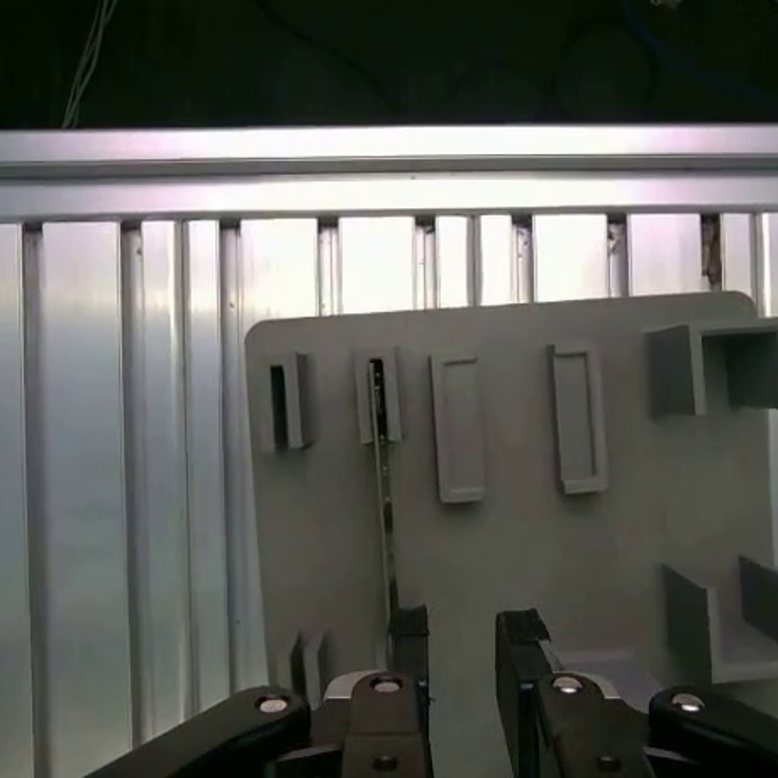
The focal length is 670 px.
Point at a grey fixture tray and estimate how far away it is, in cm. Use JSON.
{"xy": [550, 482], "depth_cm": 26.7}
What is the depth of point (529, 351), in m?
0.267
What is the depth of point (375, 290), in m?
0.276
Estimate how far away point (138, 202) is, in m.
0.272
